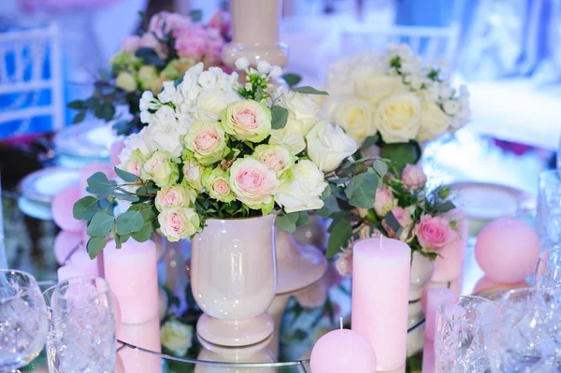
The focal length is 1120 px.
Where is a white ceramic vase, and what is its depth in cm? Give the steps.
Position in the image: (235, 279)
Endpoints: (231, 346), (237, 219)
Size in the image = √((237 - 231)² + (346 - 219)²) = 127 px
Real size ≈ 16.8 cm
Depth = focal length × real size / size in the image = 1120 × 16.8 / 127 = 148.2 cm
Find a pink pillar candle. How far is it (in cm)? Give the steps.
Position in the image: (133, 279)
Endpoints: (125, 242), (141, 322)
Size in the image = √((141 - 125)² + (322 - 242)²) = 82 px
Real size ≈ 11.2 cm
Depth = focal length × real size / size in the image = 1120 × 11.2 / 82 = 153.0 cm
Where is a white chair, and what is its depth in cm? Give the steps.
Position in the image: (400, 35)
Endpoints: (339, 36), (457, 44)
Size in the image = √((457 - 339)² + (44 - 36)²) = 118 px
Real size ≈ 41.0 cm
Depth = focal length × real size / size in the image = 1120 × 41.0 / 118 = 389.2 cm
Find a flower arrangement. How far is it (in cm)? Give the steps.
Position in the image: (224, 160)
Endpoints: (76, 205), (379, 160)
Size in the image = √((379 - 76)² + (205 - 160)²) = 306 px
Real size ≈ 37.9 cm
Depth = focal length × real size / size in the image = 1120 × 37.9 / 306 = 138.7 cm
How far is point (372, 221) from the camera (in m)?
1.595
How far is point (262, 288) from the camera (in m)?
1.483
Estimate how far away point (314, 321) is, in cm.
155.6
